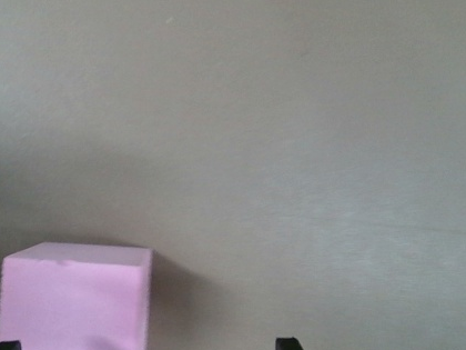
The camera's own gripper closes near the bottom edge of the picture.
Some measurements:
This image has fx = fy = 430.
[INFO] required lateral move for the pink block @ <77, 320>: left
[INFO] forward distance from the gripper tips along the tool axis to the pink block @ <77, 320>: 2.2 cm
